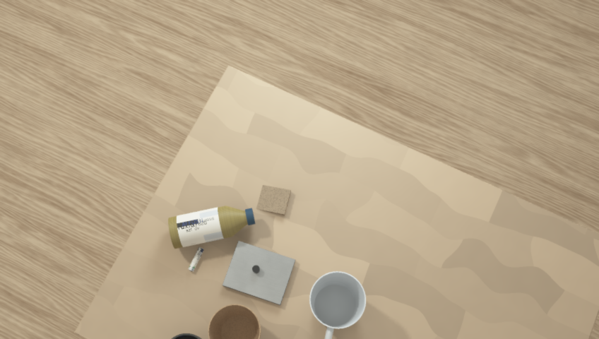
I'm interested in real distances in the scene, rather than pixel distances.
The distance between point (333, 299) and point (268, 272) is 12.3 centimetres.
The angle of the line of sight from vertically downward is 17°.
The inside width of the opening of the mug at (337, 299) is 8.8 centimetres.
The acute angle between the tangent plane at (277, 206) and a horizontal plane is 12°.
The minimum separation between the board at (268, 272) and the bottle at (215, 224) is 1.3 centimetres.
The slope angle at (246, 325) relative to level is 0°.
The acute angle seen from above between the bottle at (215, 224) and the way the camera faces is 79°.
